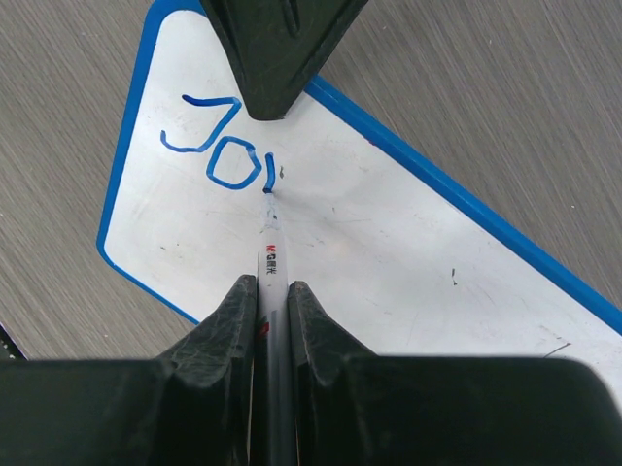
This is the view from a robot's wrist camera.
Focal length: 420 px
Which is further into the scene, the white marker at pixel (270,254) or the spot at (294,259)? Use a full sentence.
Comparing how far the white marker at pixel (270,254) and the spot at (294,259) are from the camera, the farther is the spot at (294,259).
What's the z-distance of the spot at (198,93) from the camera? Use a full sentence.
The photo places the spot at (198,93) at a depth of 16cm.
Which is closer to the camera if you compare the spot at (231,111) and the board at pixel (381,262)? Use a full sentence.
Between the spot at (231,111) and the board at pixel (381,262), the lens is nearest to the spot at (231,111).
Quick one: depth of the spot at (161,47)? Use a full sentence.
Relative to the camera, the spot at (161,47) sits at a depth of 15cm.
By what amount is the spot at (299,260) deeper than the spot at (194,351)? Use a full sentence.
In this image, the spot at (299,260) is behind the spot at (194,351) by roughly 13cm.
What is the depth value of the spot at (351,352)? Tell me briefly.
From the lens, the spot at (351,352) is about 8cm away.
